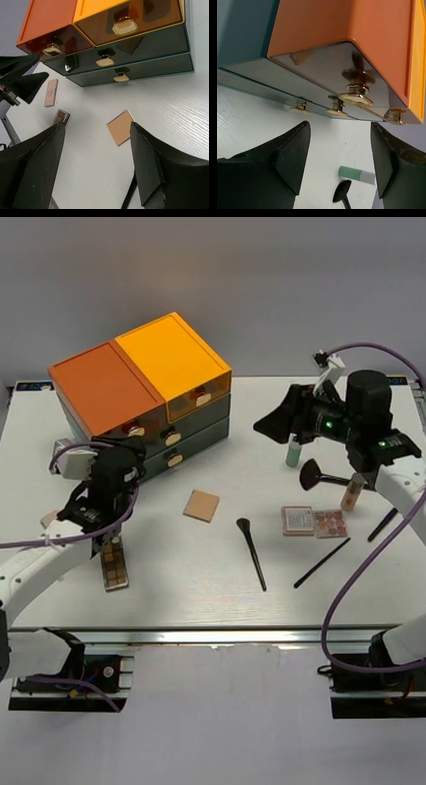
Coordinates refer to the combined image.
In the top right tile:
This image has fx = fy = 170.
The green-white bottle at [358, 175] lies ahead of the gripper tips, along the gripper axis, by 73mm.
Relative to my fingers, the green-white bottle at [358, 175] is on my right.
